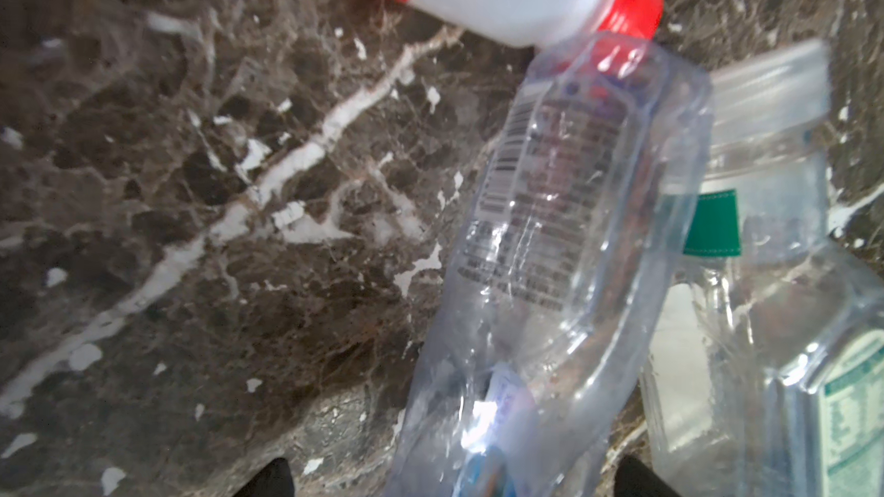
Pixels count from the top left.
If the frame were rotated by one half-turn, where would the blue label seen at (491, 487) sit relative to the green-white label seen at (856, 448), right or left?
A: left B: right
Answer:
B: right
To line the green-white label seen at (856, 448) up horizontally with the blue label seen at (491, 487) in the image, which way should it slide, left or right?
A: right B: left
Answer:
B: left
